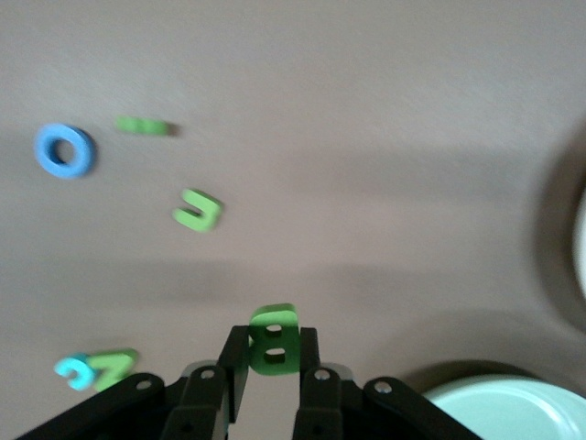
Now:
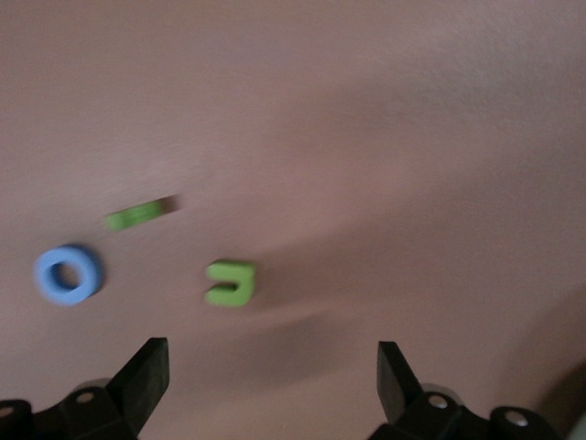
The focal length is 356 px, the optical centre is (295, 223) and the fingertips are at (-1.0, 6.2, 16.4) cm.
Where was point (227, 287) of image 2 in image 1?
[193, 213]
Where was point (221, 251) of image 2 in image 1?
[199, 183]
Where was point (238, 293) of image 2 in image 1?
[201, 221]
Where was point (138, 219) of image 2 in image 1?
[143, 131]
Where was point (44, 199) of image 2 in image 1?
[70, 80]
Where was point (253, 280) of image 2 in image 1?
[215, 216]
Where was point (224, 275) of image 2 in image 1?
[195, 203]
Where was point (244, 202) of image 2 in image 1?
[233, 152]
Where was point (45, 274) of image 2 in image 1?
[46, 142]
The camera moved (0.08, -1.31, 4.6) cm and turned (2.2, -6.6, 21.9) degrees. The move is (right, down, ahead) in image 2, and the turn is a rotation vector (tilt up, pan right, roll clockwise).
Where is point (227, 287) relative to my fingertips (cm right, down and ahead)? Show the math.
Match in image 1: (193, 213)
Lens distortion: small
Corrected for the turn = (193, 213) rotated by (-2.2, 6.6, -21.9) degrees = (241, 257)
Disparity in y = 257 - 287 = -30 px
Pixels from centre = 257 - 223 = 34 px
Depth = (focal length * move down - pixels from centre * move ahead) / disparity = (356 * (-1.31) - 34 * 4.6) / (-30) = (-466.36 - 156.4) / (-30) = -622.76 / (-30) = 20.8 cm
Right of the camera = (x - centre x) * depth / focal length = (227 - 295) * 20.8 / 356 = -4.0 cm
Down from the camera = (y - centre y) * depth / focal length = (287 - 223) * 20.8 / 356 = 3.7 cm
From the fingertips = (right, down, depth) - fingertips = (-4.0, 3.7, 20.8) - (-1.0, 6.2, 16.4) = (-3.0, -2.5, 4.4) cm
Would closing now pinch that exact spot? no
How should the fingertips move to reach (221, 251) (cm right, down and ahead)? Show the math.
Match in image 1: (199, 183)
Lens distortion: small
Corrected for the turn = (199, 183) rotated by (-2.2, 6.6, -21.9) degrees = (236, 227)
Disparity in y = 227 - 251 = -24 px
Pixels from centre = 227 - 223 = 4 px
Depth = (focal length * move down - pixels from centre * move ahead) / disparity = (356 * (-1.31) - 4 * 4.6) / (-24) = (-466.36 - 18.4) / (-24) = -484.76 / (-24) = 20.2 cm
Right of the camera = (x - centre x) * depth / focal length = (221 - 295) * 20.2 / 356 = -4.2 cm
Down from the camera = (y - centre y) * depth / focal length = (251 - 223) * 20.2 / 356 = 1.6 cm
From the fingertips = (right, down, depth) - fingertips = (-4.2, 1.6, 20.2) - (-1.0, 6.2, 16.4) = (-3.2, -4.6, 3.8) cm
Would closing now pinch that exact spot? no
